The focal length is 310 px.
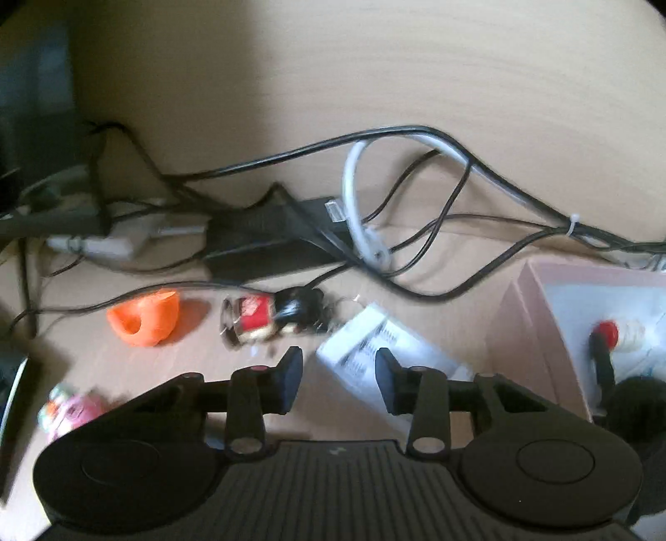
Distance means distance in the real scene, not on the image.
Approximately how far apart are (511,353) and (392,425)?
7.6 cm

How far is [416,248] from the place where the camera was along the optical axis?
248mm

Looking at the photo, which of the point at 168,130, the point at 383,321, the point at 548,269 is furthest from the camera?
the point at 168,130

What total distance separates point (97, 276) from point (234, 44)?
0.248m

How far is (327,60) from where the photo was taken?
18.9cm

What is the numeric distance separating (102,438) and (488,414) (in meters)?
0.090

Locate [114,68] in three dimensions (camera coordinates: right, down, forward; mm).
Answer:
(-224, -214, 191)

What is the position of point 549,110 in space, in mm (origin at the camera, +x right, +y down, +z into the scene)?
(168, -137, 176)

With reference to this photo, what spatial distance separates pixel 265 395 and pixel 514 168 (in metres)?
0.252

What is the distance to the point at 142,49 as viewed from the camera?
7.13 inches

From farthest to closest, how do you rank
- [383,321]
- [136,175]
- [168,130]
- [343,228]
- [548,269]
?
1. [136,175]
2. [168,130]
3. [343,228]
4. [383,321]
5. [548,269]

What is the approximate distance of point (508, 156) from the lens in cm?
21.3

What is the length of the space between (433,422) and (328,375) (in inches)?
4.50

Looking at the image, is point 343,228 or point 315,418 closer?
point 315,418

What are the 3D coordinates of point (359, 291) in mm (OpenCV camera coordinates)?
(15, 7, 221)

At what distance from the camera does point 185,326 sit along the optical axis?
200 mm

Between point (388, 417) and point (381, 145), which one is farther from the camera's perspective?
point (381, 145)

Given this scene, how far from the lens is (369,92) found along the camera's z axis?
0.667 ft

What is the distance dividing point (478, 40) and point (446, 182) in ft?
0.416

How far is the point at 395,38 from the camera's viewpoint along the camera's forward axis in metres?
0.170

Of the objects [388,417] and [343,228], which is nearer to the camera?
[388,417]

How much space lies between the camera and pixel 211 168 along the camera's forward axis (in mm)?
267

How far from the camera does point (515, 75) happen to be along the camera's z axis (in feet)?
0.547
